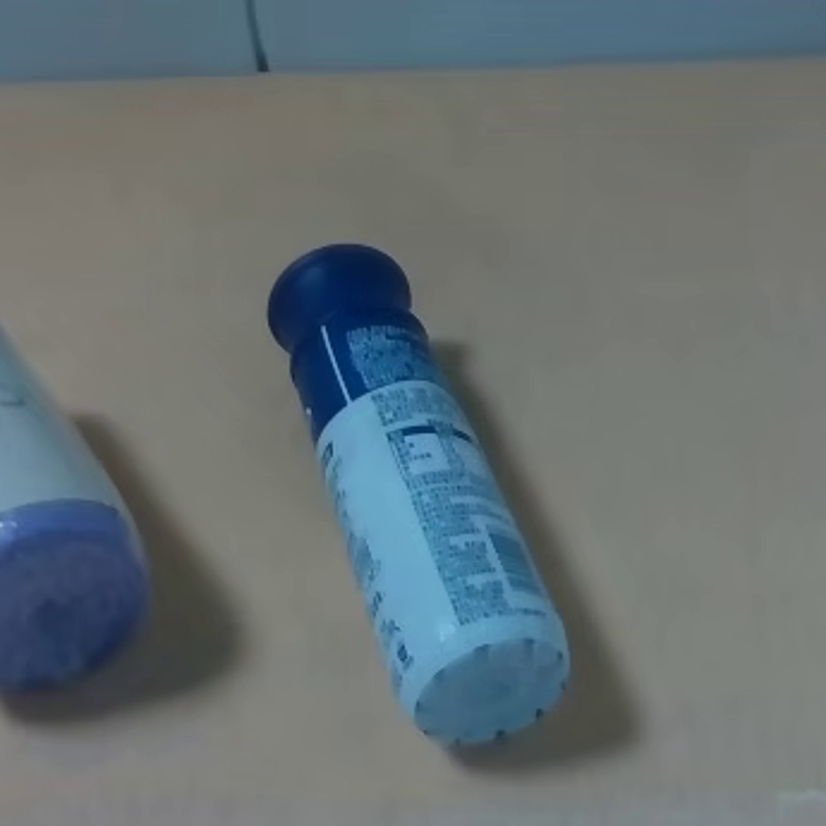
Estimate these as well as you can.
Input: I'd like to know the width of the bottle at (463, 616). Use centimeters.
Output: 4.6 centimeters
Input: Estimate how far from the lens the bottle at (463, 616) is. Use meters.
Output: 0.394 meters
